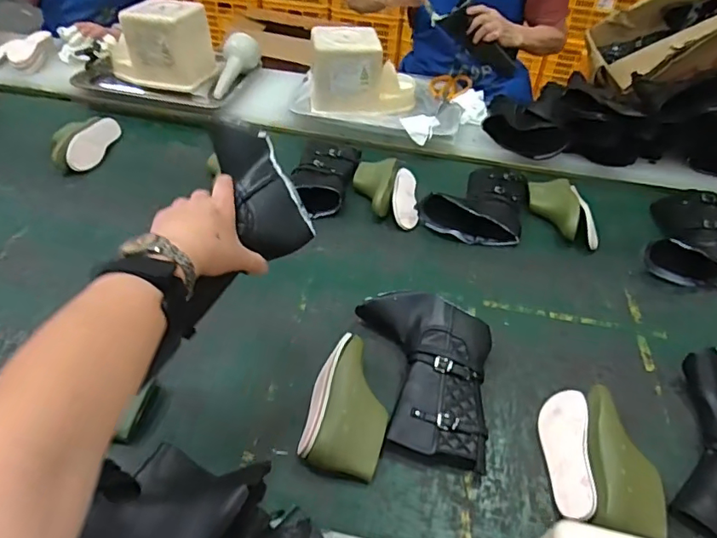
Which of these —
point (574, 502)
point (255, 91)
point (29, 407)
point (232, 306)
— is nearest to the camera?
point (29, 407)

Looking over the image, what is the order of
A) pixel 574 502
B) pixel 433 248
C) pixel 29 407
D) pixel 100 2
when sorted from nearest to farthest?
pixel 29 407 → pixel 574 502 → pixel 433 248 → pixel 100 2

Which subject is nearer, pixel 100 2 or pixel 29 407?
pixel 29 407

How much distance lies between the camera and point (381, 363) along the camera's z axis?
0.76 metres

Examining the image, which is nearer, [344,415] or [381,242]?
[344,415]

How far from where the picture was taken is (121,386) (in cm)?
29.8

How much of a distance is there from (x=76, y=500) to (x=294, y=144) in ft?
3.17

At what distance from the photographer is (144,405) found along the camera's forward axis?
682 mm

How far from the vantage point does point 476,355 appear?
736mm

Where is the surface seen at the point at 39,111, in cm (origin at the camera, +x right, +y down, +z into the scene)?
(-77.4, -38.1, 125.5)

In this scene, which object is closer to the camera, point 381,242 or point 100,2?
point 381,242

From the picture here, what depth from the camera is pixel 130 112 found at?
3.934 feet

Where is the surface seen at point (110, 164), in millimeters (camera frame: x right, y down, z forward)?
(-527, -221, 1098)

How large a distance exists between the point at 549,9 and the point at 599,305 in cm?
88.8

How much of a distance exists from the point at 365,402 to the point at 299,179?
0.52 m

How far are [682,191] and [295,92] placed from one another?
0.89 m

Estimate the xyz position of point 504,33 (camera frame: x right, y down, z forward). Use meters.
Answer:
(0.346, -0.558, 1.227)

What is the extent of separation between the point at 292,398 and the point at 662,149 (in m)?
0.95

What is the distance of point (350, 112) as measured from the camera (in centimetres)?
115.8

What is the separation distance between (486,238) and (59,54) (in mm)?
1185

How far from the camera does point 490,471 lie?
0.65 m

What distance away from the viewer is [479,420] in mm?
675

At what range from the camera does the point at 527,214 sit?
1.04 m
